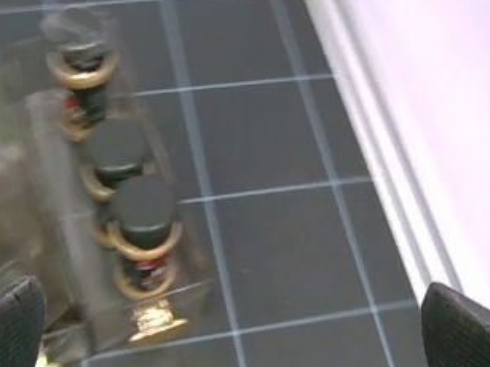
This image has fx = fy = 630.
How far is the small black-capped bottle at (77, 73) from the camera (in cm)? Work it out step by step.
Real span ~ 4.1 cm
Opposite edges: (56, 78), (117, 64)
Apparent span = sqrt((117 - 56)**2 + (78 - 64)**2) = 63 px
Distance = focal length * real span / apparent span = 630 * 4.1 / 63 = 41.0 cm
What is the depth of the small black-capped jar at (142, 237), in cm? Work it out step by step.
Real span ~ 4.1 cm
Opposite edges: (110, 237), (179, 237)
Apparent span = 179 - 110 = 69 px
Distance = focal length * real span / apparent span = 630 * 4.1 / 69 = 37.4 cm
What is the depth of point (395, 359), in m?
0.442
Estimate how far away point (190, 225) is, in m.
0.474
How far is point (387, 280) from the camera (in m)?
0.470
